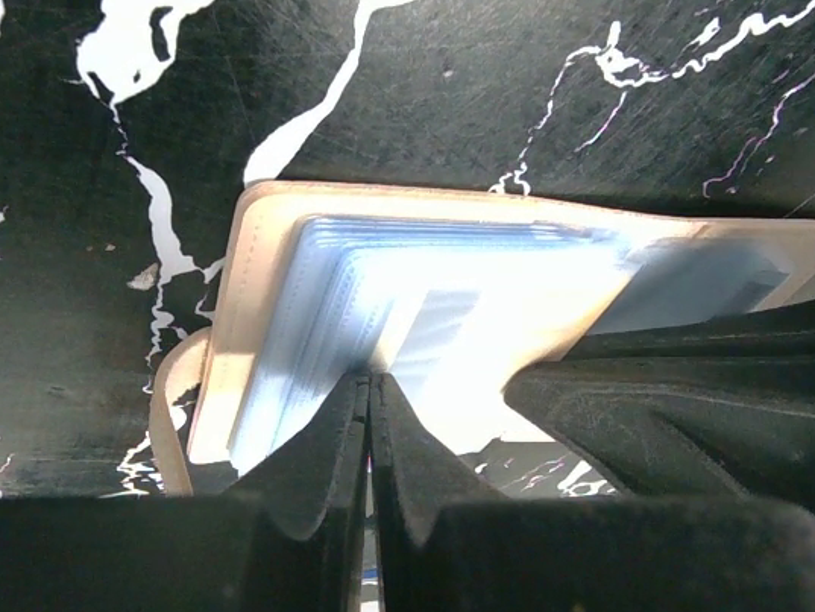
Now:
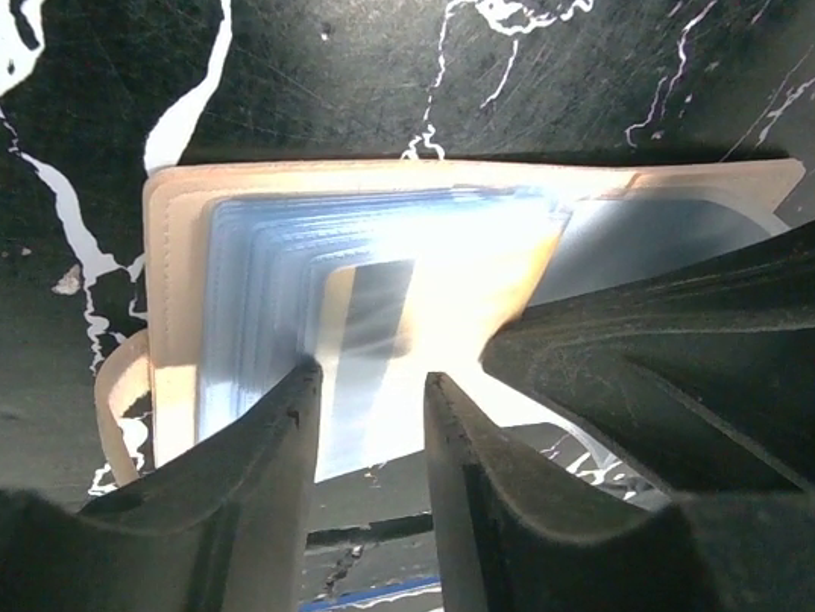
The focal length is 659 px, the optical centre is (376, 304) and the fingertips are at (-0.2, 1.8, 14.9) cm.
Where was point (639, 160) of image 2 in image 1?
[710, 211]
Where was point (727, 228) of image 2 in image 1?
[776, 281]
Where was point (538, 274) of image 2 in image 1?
[591, 319]
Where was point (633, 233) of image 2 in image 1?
[688, 279]
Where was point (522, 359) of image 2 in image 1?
[548, 398]
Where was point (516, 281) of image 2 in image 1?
[567, 323]
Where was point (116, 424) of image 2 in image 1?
[167, 410]
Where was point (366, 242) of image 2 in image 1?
[442, 269]
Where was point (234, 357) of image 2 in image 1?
[294, 361]
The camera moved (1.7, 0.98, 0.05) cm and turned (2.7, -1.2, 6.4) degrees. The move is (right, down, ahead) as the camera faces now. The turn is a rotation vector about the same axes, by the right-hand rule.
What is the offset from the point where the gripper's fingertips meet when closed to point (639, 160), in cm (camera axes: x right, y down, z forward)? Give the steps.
Match in image 1: (710, 211)
Lens distortion: small
Corrected for the turn = (710, 211) rotated by (-2.7, 1.2, -6.4) degrees = (714, 204)
Shift in x = 714 - 639 = 75 px
Pixels from centre = 714 - 376 = 338 px
Depth = (focal length * move right - pixels from centre * move ahead) / shift = (659 * 1.7 - 338 * 0.05) / 75 = (1120.3 - 16.9) / 75 = 1103.4 / 75 = 14.7 cm
Right of the camera = (x - centre x) * depth / focal length = (639 - 376) * 14.7 / 659 = 5.9 cm
Down from the camera = (y - centre y) * depth / focal length = (160 - 304) * 14.7 / 659 = -3.2 cm
Offset = (right, down, depth) - fingertips = (5.9, -3.2, 14.7) - (-0.2, 1.8, 14.9) = (6.1, -5.0, -0.2) cm
Would the fingertips close on that exact spot? no
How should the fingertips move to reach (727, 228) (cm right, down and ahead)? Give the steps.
Match in image 1: (776, 281)
Lens distortion: small
Corrected for the turn = (776, 281) rotated by (-2.7, 1.2, -6.4) degrees = (791, 266)
Shift in x = 791 - 727 = 64 px
Pixels from centre = 791 - 376 = 415 px
Depth = (focal length * move right - pixels from centre * move ahead) / shift = (659 * 1.7 - 415 * 0.05) / 64 = (1120.3 - 20.75) / 64 = 1099.55 / 64 = 17.2 cm
Right of the camera = (x - centre x) * depth / focal length = (727 - 376) * 17.2 / 659 = 9.2 cm
Down from the camera = (y - centre y) * depth / focal length = (228 - 304) * 17.2 / 659 = -2.0 cm
Offset = (right, down, depth) - fingertips = (9.2, -2.0, 17.2) - (-0.2, 1.8, 14.9) = (9.4, -3.8, 2.3) cm
Would the fingertips close on that exact spot? no
